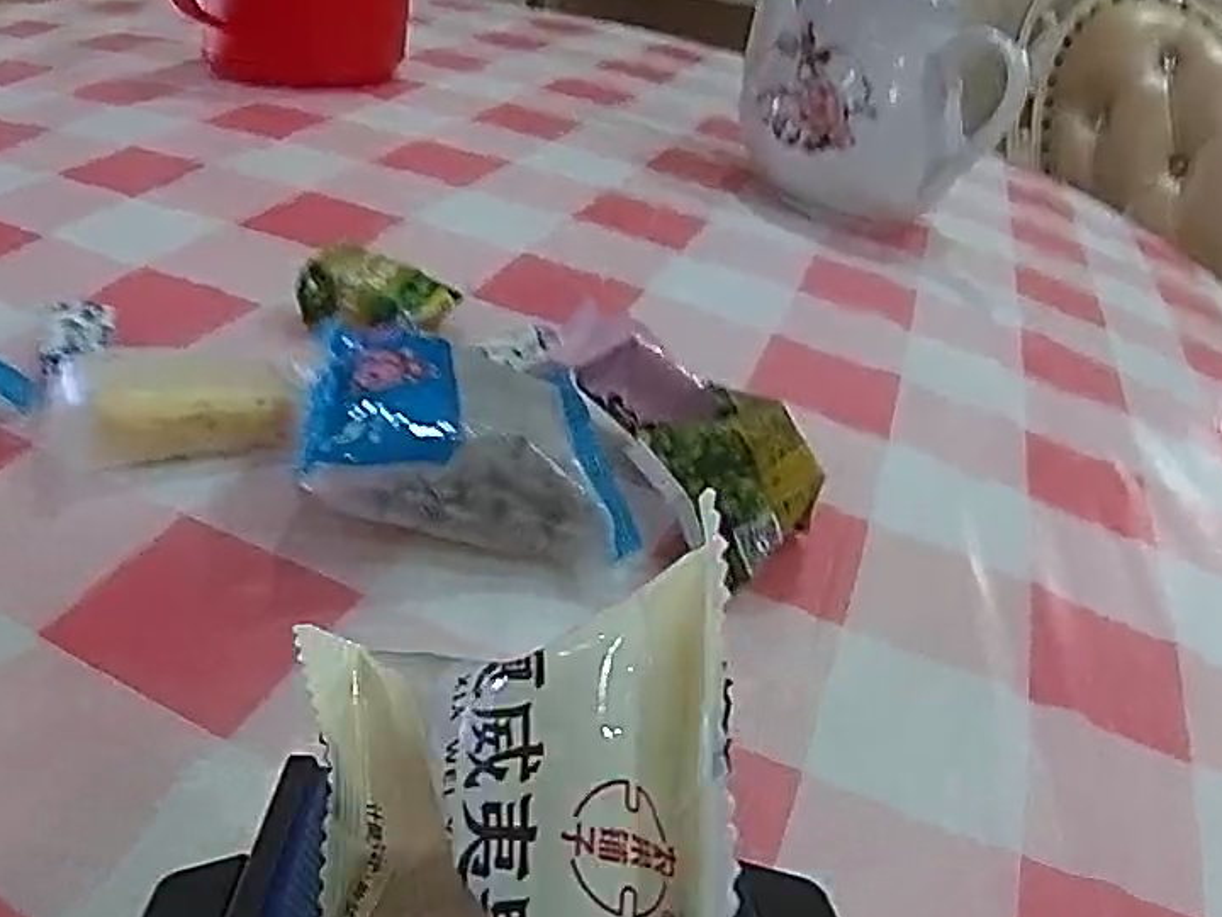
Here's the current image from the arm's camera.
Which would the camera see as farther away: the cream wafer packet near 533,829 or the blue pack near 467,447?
I'd go with the blue pack.
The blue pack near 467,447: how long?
around 0.078 m
